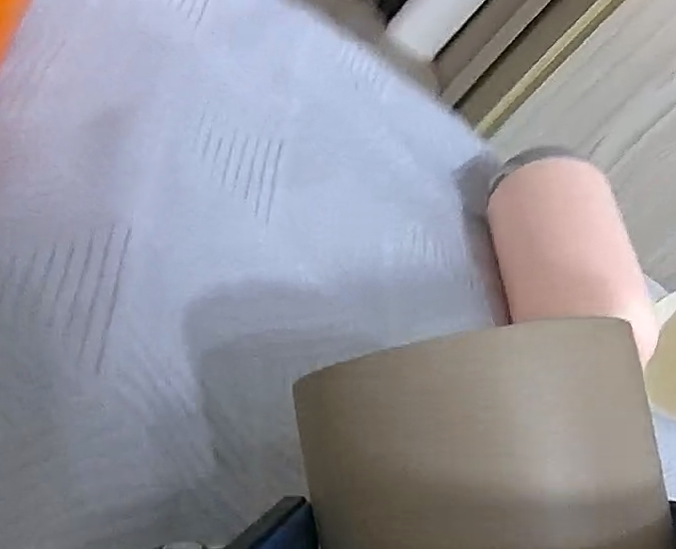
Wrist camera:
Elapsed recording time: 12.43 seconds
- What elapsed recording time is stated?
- The stated elapsed recording time is 12.43 seconds.
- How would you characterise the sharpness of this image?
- Somewhat soft and blurry.
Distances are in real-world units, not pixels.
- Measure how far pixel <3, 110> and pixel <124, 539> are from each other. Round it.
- 15 cm.
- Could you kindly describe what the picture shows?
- The picture shows a close view of a taupe cylindrical object at a gripper, with a pink cylinder with a grey end resting on a pale patterned cloth behind it.
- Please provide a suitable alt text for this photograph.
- A gripper holds a taupe cylindrical object above a white patterned cloth, near a pink cylinder.
